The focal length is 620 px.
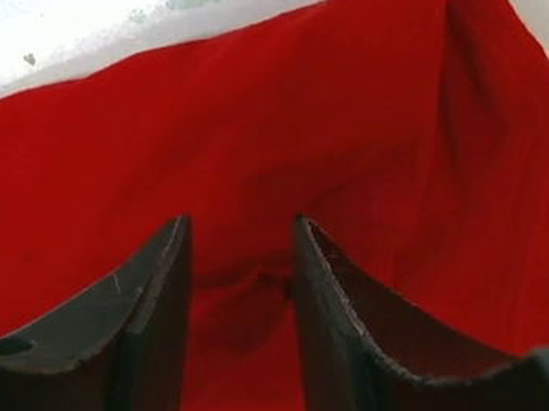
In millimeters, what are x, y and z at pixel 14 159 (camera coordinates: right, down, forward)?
(-85, -15, 198)

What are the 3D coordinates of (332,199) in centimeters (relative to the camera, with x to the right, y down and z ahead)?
(1.6, -0.2, 16.9)

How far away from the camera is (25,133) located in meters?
0.193

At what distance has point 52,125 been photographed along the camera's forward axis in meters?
0.189

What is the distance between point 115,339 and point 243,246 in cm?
10.4

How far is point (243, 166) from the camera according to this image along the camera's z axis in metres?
0.166

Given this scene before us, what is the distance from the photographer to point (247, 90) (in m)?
0.155

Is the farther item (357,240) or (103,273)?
(103,273)

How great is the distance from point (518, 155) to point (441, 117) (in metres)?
0.023

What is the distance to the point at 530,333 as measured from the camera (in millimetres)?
188

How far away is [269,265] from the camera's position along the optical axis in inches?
7.33

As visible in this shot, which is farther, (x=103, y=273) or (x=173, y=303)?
(x=103, y=273)

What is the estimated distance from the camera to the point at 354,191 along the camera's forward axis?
0.166 metres

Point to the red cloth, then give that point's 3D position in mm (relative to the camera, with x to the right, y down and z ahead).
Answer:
[44, 180], at (-75, -8, 198)

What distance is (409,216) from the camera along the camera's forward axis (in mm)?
168

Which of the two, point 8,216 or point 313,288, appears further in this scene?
point 8,216

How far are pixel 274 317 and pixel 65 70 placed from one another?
0.103 m

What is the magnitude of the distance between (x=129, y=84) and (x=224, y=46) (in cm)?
3.2
